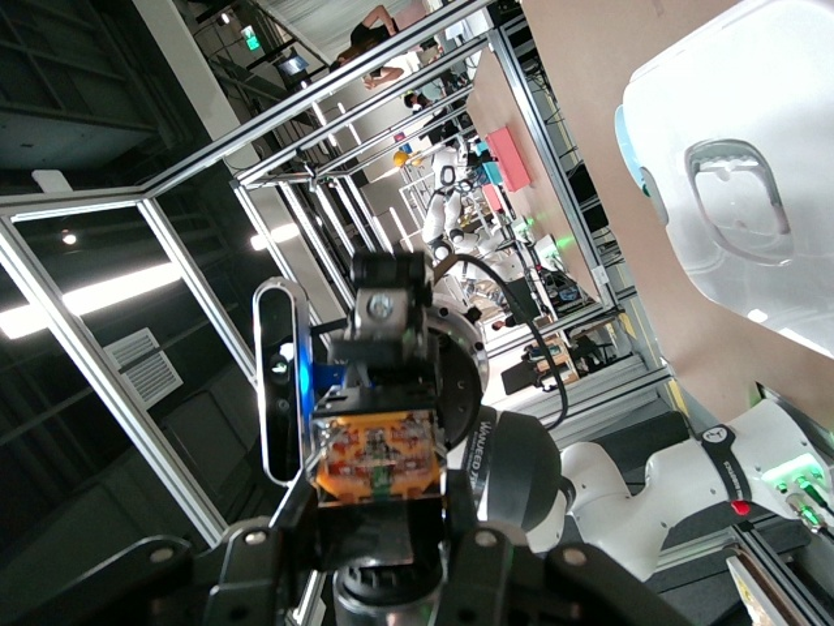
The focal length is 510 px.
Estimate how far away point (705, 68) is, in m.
0.328
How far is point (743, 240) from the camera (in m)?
0.382
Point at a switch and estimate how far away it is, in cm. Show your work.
Location: (378, 457)
Edges: (319, 461), (436, 453)
Size in the image = sqrt((436 - 319)^2 + (461 - 453)^2) = 117 px
Physical size ≈ 3.2 cm
Distance from the camera = focal length * physical size / size in the image = 510 * 3.2 / 117 = 13.9 cm
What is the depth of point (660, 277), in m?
1.184
